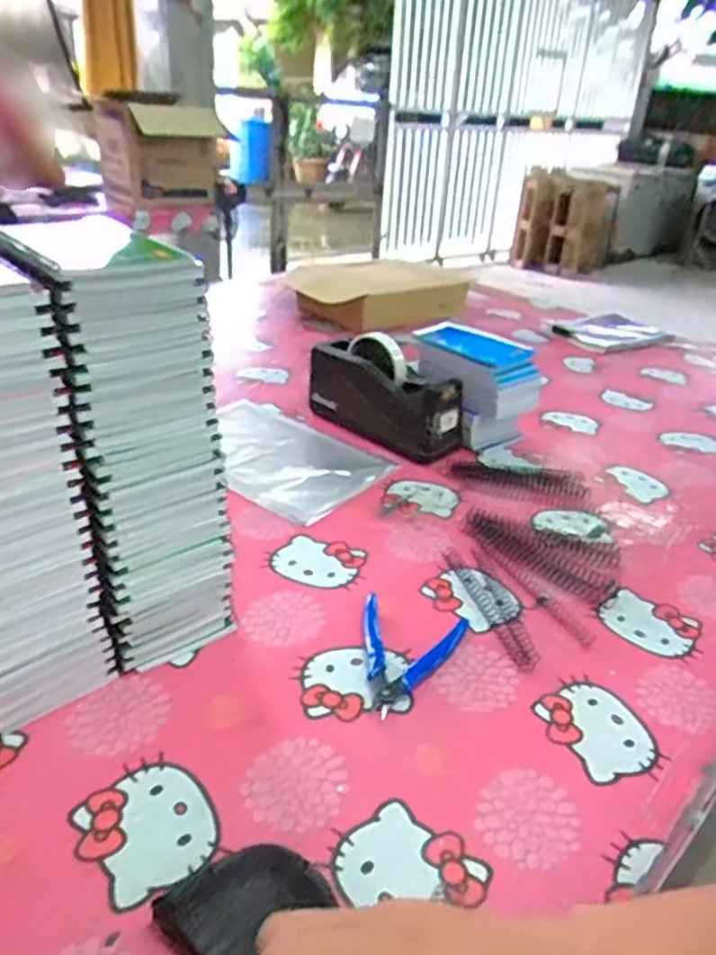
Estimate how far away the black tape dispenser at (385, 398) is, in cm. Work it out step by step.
Edge pixels: (310, 355), (462, 428)
True span parallel to the image plane ≈ 20.7 cm
Apparent span = √((462 − 310)² + (428 − 355)²) = 169 px
Focal length ≈ 690 px
Distance from the camera = focal length × true span / apparent span = 690 × 20.7 / 169 = 84.5 cm
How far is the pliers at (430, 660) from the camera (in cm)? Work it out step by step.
Edge pixels: (375, 595), (375, 709)
True span parallel to the image plane ≈ 8.8 cm
Apparent span = 709 − 595 = 114 px
Distance from the camera = focal length × true span / apparent span = 690 × 8.8 / 114 = 53.3 cm
